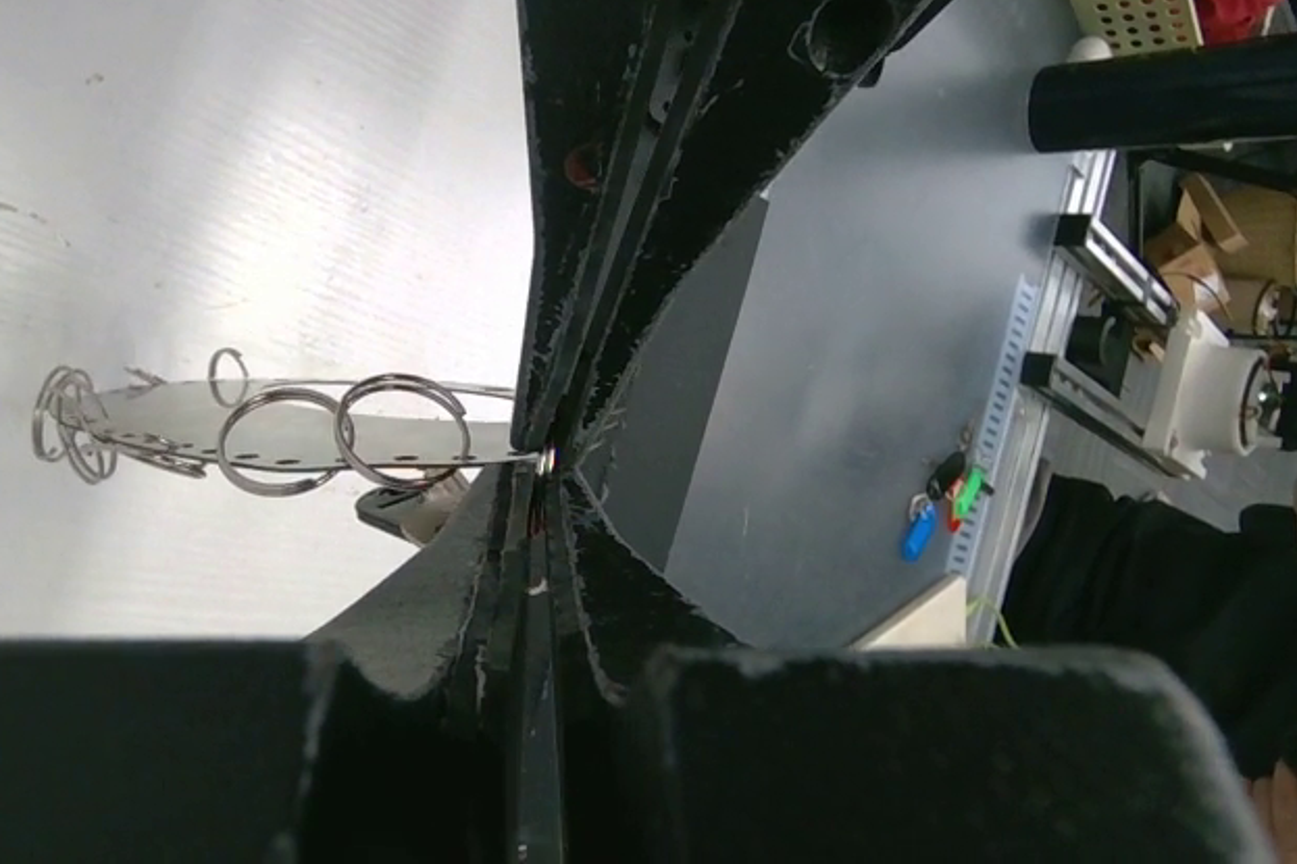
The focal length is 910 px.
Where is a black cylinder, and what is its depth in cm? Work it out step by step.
Location: (1291, 84)
Edges: (1210, 49), (1219, 140)
Apparent span = sqrt((1219 - 1210)^2 + (140 - 49)^2) = 91 px
Physical span ≈ 6.5 cm
Depth = focal length * physical span / apparent span = 910 * 6.5 / 91 = 65.0 cm
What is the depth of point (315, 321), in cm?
36.5
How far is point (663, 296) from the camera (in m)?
0.12
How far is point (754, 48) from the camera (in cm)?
9.4
